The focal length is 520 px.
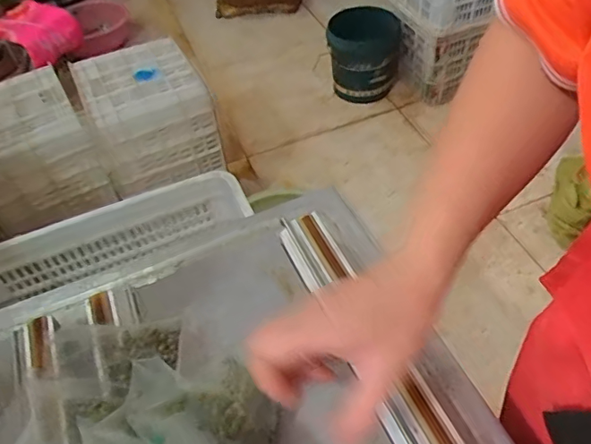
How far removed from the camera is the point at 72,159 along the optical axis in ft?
4.14

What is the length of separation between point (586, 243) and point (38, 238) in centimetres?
91.6

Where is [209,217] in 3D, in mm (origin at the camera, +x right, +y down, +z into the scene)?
(-175, -10, 1067)

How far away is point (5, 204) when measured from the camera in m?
1.30

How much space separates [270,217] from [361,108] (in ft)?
5.12

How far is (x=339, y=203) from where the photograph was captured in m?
0.62

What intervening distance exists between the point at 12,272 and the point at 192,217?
35.0cm

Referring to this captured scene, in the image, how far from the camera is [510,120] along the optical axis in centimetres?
35.7

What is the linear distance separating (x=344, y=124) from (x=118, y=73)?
0.94 metres

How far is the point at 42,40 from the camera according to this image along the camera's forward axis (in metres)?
2.10

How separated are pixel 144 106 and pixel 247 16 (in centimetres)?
138.3

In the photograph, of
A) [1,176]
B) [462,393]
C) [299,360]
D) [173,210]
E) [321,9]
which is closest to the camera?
[299,360]

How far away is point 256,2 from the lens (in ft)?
8.04

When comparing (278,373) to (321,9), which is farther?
(321,9)

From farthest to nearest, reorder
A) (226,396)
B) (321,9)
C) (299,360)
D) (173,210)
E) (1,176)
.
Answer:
(321,9), (1,176), (173,210), (226,396), (299,360)

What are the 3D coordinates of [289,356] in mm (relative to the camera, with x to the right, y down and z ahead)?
(-4, 84, 324)

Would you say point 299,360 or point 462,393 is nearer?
point 299,360

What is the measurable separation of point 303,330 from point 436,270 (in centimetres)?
9.6

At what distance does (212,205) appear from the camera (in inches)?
41.00

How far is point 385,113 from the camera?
200.4 centimetres

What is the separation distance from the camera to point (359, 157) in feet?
5.98

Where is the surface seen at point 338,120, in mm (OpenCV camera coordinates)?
(172, -402, 2064)

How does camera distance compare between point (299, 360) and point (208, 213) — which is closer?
point (299, 360)
